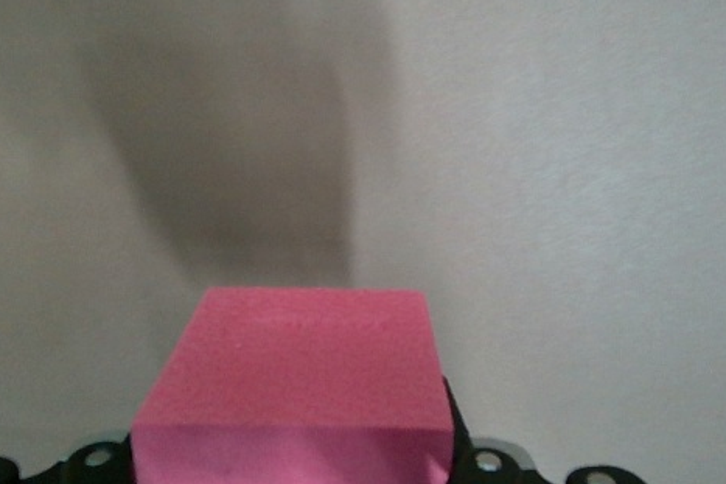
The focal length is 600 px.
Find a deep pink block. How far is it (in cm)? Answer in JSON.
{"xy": [293, 431], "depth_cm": 10.8}
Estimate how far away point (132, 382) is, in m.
0.257
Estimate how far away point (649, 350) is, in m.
0.232
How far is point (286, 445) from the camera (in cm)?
10.8
